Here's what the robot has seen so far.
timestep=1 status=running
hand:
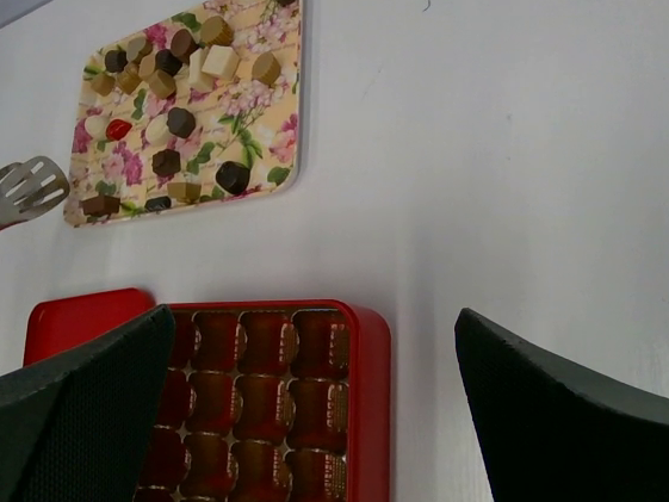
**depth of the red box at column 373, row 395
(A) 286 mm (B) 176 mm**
A

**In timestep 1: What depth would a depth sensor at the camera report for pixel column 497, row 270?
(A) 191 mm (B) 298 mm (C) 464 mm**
B

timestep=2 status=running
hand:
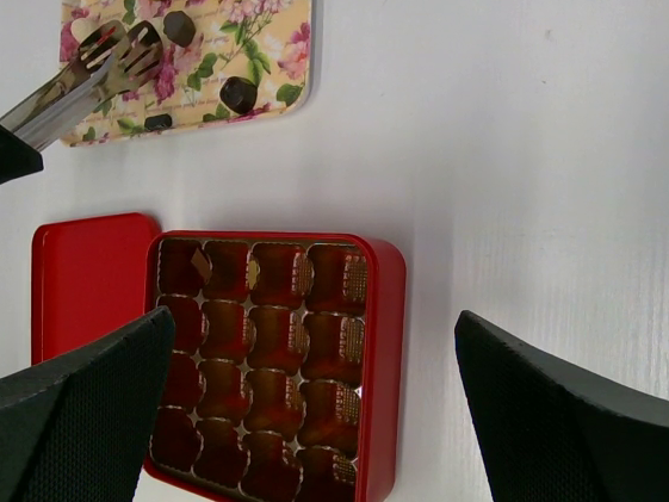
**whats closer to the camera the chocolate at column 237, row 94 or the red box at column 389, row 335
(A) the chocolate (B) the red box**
B

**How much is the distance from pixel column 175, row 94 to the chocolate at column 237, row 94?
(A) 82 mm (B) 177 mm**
A

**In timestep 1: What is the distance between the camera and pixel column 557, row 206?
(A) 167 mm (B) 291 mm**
B

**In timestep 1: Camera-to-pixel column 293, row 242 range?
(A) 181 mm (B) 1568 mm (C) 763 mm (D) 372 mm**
D

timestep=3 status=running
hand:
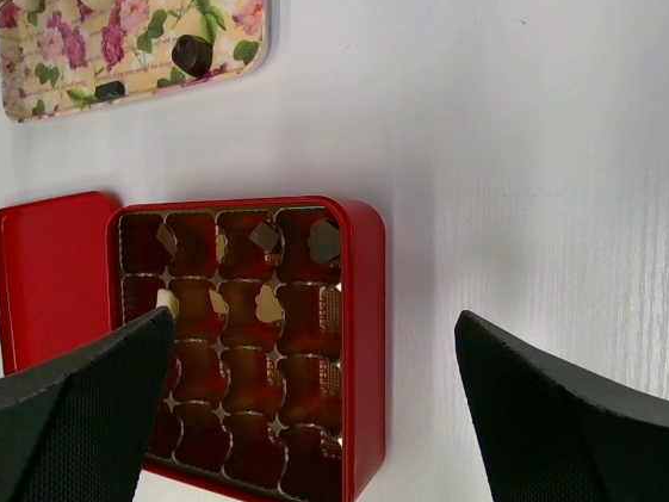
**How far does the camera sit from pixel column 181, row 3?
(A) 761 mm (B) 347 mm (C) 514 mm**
B

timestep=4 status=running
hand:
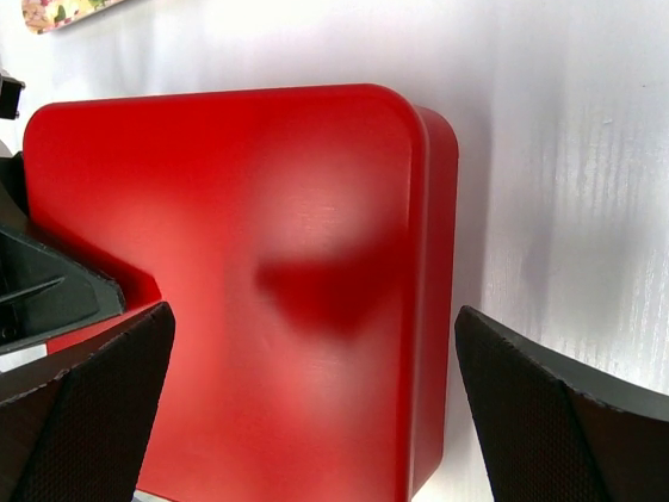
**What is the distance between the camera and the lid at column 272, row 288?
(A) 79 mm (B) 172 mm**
B

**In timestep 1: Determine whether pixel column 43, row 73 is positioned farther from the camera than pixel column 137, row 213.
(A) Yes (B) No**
A

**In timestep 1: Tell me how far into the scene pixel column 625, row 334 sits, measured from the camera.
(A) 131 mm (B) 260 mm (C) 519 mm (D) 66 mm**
B

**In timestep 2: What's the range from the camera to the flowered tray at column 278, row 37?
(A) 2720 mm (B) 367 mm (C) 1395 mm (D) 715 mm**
B

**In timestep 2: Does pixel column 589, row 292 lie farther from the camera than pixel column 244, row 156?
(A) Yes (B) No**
B

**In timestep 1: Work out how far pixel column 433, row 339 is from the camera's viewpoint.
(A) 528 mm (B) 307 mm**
B

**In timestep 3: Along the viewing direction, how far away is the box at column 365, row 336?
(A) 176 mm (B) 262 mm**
B

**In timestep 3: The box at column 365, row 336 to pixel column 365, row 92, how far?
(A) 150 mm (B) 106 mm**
A

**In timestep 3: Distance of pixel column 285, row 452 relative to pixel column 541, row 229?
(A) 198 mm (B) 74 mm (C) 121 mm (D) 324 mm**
A

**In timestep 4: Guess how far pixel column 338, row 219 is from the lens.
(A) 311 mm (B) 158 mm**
B

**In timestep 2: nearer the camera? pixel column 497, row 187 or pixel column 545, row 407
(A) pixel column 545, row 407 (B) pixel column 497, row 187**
A

